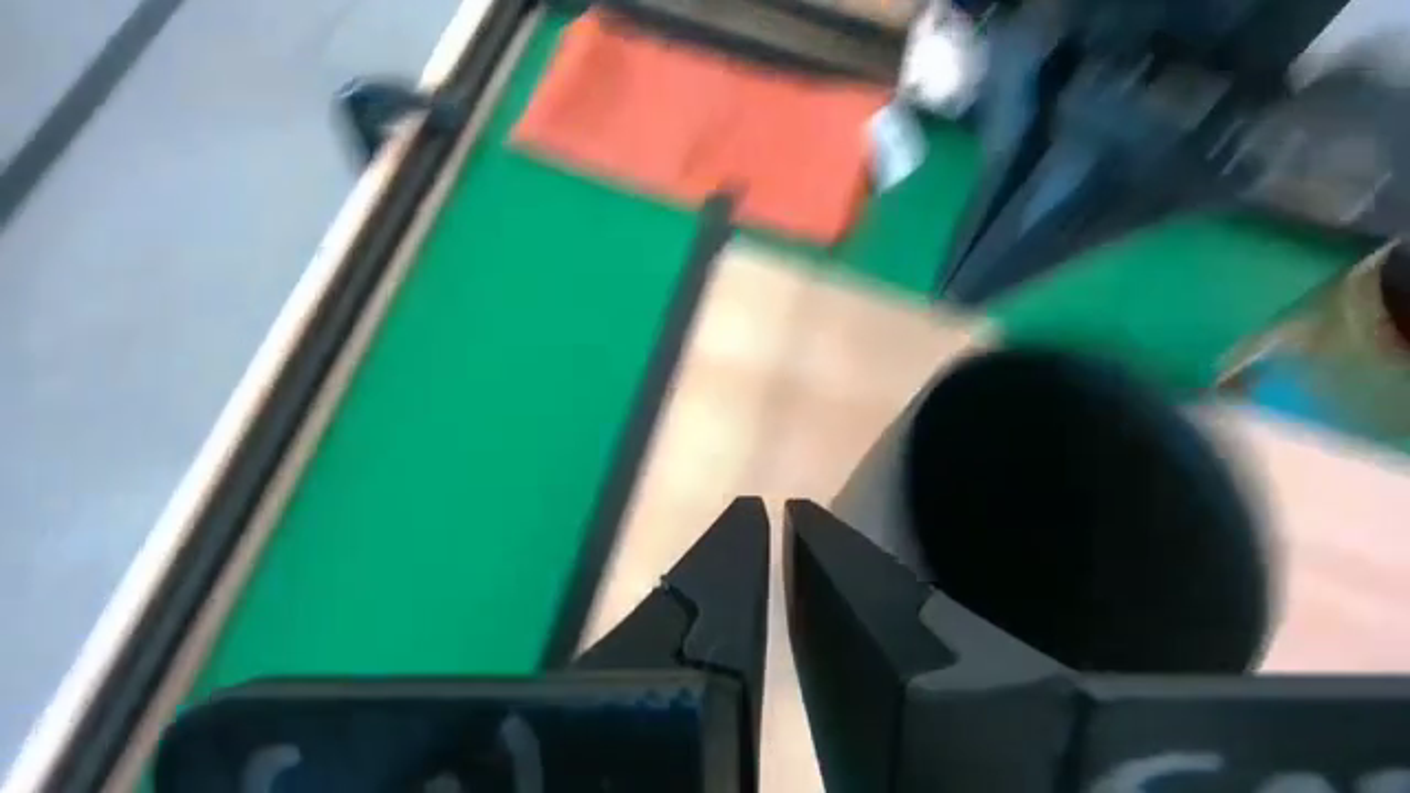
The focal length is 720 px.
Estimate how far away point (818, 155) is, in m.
0.487
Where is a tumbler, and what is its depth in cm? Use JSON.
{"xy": [1080, 518], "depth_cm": 16.0}
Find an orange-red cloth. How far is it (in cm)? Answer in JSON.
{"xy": [706, 120], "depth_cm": 49.3}
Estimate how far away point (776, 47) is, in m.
0.515
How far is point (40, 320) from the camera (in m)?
1.275
